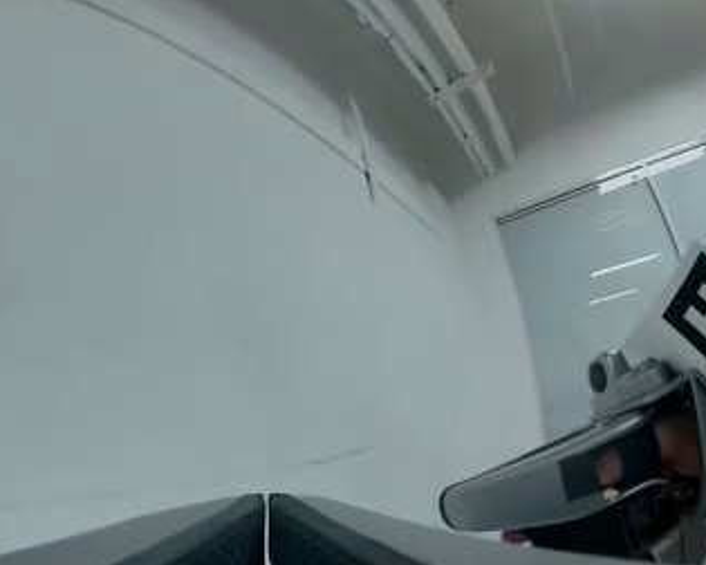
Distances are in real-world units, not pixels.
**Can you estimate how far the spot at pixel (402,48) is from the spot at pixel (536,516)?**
approx. 181.6 centimetres

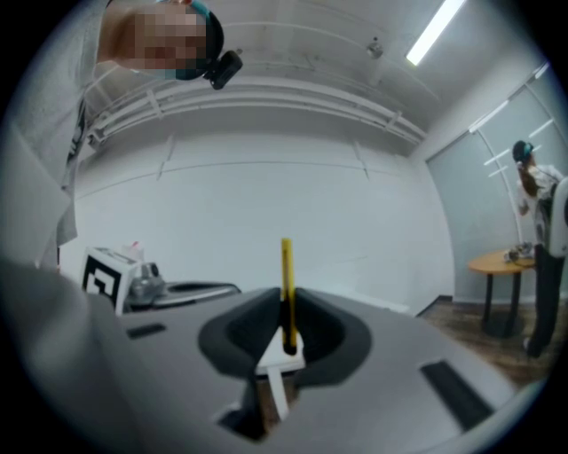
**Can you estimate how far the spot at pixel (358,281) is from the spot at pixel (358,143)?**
approx. 189.4 centimetres

